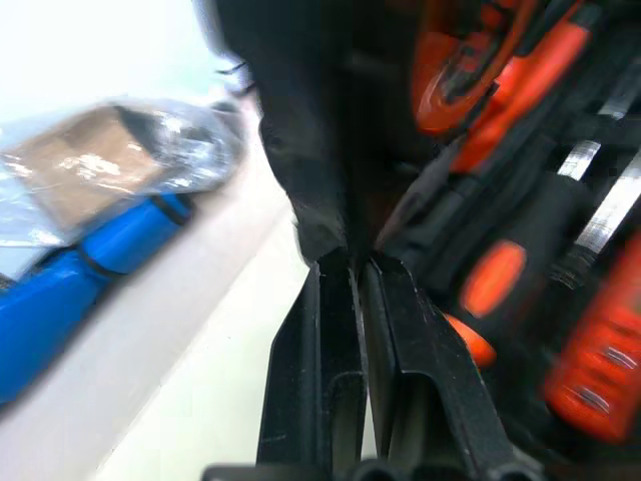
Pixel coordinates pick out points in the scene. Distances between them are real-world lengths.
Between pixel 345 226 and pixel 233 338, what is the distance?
13.8 centimetres

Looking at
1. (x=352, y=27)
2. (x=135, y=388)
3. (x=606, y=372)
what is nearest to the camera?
(x=352, y=27)

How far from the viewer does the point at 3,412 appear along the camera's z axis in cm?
28.0

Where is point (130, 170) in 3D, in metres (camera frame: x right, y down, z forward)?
(-0.130, -0.049, 0.268)

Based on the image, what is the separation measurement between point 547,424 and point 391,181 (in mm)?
82

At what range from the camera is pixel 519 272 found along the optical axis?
12.4cm

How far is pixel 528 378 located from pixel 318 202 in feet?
0.273

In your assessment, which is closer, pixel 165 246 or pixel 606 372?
pixel 606 372

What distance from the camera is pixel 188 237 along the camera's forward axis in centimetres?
29.9

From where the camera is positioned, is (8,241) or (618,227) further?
(8,241)

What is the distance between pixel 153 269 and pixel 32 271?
83mm

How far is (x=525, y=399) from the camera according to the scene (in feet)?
0.369

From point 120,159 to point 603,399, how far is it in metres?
0.285

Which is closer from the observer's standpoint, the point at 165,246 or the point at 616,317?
the point at 616,317

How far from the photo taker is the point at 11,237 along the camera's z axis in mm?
278

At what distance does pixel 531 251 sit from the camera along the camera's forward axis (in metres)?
0.126

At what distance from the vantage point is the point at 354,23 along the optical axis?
0.066 m

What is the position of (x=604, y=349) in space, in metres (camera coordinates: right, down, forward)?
(0.079, 0.030, 0.109)

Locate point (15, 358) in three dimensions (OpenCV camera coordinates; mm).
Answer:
(-204, 77, 259)

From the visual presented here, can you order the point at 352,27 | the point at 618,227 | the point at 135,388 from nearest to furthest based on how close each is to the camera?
the point at 352,27
the point at 618,227
the point at 135,388

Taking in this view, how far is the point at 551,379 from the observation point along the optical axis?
11.2 centimetres

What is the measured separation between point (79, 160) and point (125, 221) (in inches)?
1.99

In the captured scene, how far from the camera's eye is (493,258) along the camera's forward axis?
129 millimetres
